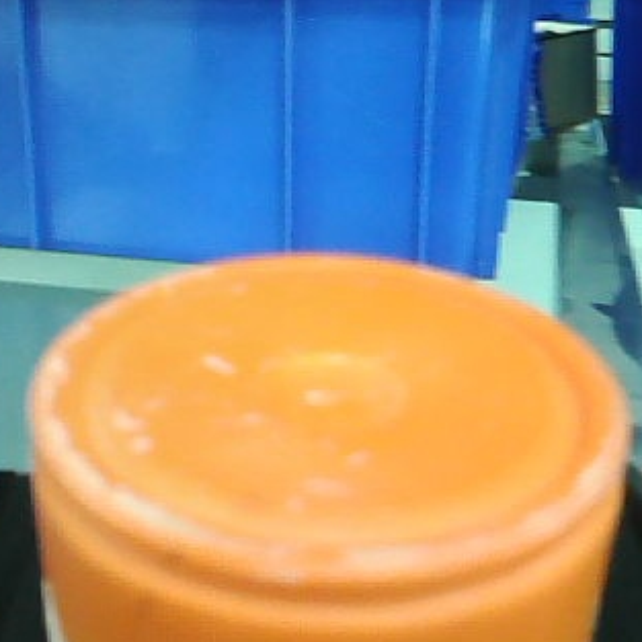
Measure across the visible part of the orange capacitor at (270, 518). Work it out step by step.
Actual size ≈ 4.6 cm
Endpoints: (37, 518), (620, 518)
Size in pixels = 620 - 37 = 583 px
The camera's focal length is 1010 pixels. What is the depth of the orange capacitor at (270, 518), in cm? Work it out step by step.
Depth = focal length × actual size / size in pixels = 1010 × 4.6 / 583 = 8.0 cm
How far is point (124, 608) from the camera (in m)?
0.072
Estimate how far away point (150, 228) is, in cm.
52.3
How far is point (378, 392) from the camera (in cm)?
8.8
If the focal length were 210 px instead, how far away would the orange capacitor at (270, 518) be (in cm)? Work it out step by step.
Depth = focal length × actual size / size in pixels = 210 × 4.6 / 583 = 1.7 cm
